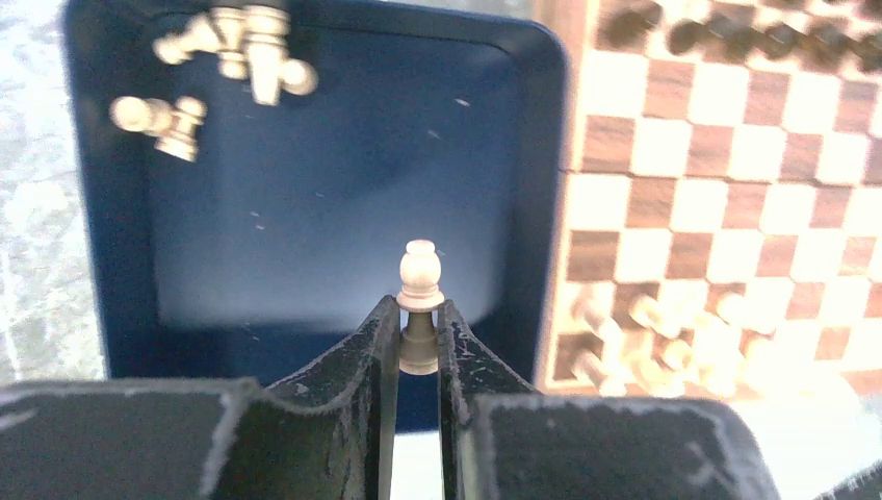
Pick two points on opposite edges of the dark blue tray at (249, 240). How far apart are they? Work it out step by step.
Actual size ≈ 18.7 cm
Edges: (84, 192), (554, 192)
Apparent size = 554 - 84 = 470 px
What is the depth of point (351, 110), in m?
0.223
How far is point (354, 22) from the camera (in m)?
0.197
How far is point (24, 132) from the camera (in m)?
0.200
